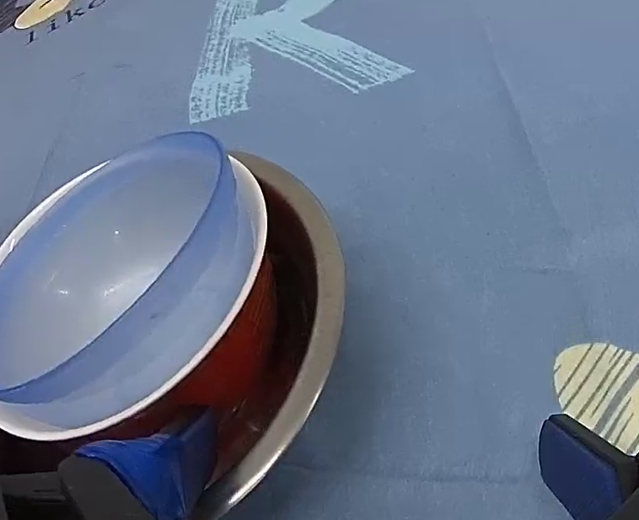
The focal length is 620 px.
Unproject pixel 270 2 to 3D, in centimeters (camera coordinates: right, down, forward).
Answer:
(-3.5, -17.0, 39.4)

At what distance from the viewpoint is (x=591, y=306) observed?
0.627 ft

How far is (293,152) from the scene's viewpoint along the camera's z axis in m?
0.280

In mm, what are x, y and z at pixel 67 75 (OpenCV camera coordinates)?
(-182, -130, 412)

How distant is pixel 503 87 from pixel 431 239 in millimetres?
96

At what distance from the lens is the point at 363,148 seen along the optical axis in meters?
0.270

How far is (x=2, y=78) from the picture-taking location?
0.456m

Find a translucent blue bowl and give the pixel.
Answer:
(107, 273)

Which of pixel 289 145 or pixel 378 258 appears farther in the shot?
pixel 289 145

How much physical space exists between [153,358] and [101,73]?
12.72 inches

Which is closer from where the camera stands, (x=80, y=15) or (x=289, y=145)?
(x=289, y=145)

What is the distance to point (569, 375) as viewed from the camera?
0.586 ft

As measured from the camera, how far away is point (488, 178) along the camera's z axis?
0.238 metres

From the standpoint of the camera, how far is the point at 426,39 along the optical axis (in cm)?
31.5

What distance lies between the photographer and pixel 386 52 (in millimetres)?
315

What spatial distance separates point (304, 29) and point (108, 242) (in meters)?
0.219

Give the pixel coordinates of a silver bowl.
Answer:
(318,306)

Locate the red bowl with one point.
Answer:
(233, 340)

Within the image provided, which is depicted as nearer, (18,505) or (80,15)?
(18,505)

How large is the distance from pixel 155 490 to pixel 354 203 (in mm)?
168
